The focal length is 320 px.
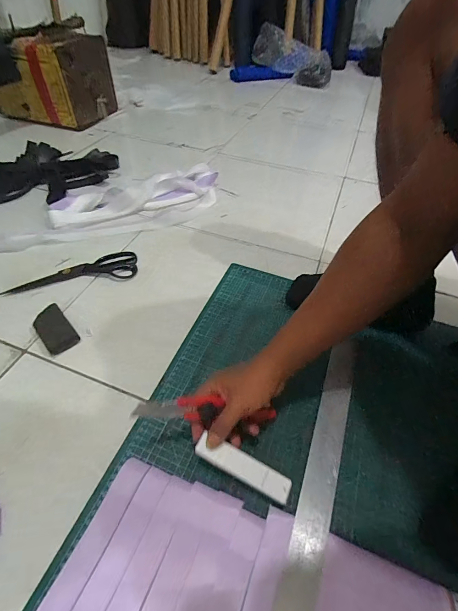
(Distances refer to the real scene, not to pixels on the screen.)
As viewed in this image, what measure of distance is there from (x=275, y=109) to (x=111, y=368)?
1304mm

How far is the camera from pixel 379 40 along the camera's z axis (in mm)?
1935

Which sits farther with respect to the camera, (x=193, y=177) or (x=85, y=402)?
(x=193, y=177)

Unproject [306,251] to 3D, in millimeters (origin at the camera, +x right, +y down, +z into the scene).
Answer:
(168, -117, 678)

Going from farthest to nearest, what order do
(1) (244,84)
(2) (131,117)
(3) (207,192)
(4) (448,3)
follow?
(1) (244,84), (2) (131,117), (3) (207,192), (4) (448,3)

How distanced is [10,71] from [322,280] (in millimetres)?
1136

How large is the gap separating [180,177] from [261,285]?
0.407 meters

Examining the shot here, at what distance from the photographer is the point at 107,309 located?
21.75 inches

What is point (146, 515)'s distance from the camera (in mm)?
355

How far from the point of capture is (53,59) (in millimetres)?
881

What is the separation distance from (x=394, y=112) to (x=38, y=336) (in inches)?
24.57

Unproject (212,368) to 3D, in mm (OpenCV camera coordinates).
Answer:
(-26, 97, 492)

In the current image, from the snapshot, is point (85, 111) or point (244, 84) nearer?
point (85, 111)

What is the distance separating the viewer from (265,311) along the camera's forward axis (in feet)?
1.865

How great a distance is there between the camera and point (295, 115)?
1.357 meters

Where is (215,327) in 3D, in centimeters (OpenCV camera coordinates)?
(-2.3, 3.7, 54.0)

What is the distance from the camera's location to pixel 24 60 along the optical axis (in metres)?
0.885

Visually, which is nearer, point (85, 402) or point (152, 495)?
point (152, 495)

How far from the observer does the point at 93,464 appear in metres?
0.401

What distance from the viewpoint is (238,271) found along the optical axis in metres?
0.627

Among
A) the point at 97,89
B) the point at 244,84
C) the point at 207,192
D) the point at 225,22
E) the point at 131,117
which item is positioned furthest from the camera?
the point at 225,22

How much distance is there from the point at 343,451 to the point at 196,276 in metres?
0.393

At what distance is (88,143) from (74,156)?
14.0cm
